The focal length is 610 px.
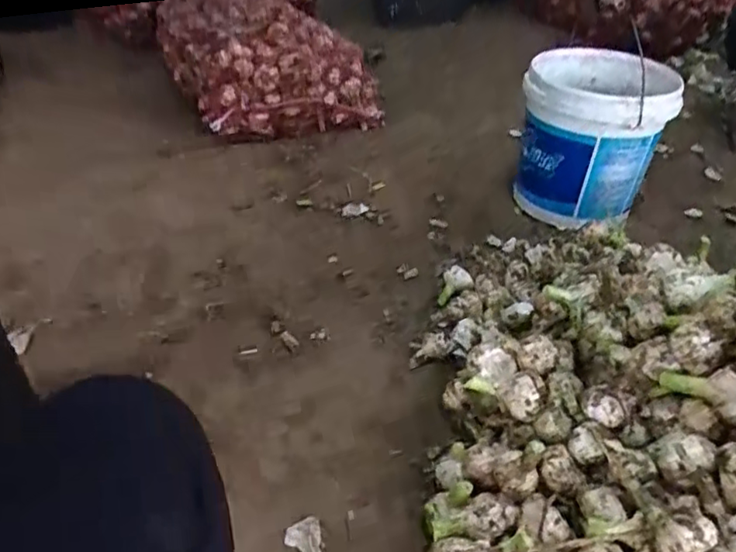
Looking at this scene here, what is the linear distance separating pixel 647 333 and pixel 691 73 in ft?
4.333

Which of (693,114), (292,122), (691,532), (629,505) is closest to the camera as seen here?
(691,532)

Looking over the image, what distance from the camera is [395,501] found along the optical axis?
0.694 m

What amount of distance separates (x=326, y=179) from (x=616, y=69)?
1.934 feet

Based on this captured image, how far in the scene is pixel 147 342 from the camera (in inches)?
36.22

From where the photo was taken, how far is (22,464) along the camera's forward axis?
45.3 cm

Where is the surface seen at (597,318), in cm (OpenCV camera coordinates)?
(25.5, 4.7, 68.3)

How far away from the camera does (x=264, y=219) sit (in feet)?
3.515

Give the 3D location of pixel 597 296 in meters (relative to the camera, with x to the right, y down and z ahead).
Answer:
(0.263, 0.024, 0.705)

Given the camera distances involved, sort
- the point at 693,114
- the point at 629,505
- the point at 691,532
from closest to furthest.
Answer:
1. the point at 691,532
2. the point at 629,505
3. the point at 693,114

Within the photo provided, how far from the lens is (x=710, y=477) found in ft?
1.752

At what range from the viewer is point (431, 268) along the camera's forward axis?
1.002 meters

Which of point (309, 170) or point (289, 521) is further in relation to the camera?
point (309, 170)

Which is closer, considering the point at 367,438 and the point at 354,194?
the point at 367,438

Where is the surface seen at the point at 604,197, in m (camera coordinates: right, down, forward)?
(0.404, -0.134, 1.050)

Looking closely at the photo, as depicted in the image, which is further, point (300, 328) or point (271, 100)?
point (271, 100)

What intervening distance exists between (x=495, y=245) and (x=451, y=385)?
335 mm

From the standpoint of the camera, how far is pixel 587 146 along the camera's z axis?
1.001 m

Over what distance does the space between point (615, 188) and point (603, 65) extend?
275 mm

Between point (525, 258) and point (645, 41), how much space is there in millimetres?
1053

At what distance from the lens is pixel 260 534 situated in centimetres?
65.2

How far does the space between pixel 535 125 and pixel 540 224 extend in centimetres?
17.7

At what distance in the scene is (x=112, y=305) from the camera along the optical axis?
1.163 meters
